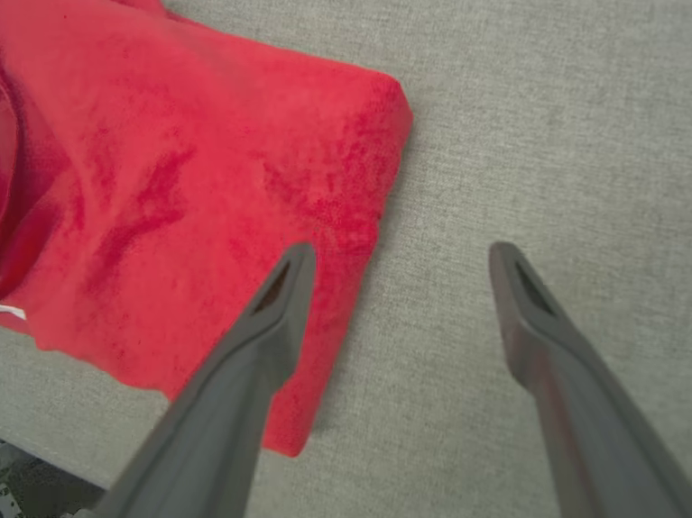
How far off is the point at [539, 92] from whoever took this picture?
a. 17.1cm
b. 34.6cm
a

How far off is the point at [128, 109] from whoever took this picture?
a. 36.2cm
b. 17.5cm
b

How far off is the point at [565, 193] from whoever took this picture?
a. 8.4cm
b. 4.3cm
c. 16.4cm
c

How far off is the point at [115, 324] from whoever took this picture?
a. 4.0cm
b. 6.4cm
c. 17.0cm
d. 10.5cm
c

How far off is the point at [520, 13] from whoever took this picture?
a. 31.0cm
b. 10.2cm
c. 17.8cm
c

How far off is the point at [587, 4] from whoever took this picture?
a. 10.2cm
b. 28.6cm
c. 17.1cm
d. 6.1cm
c

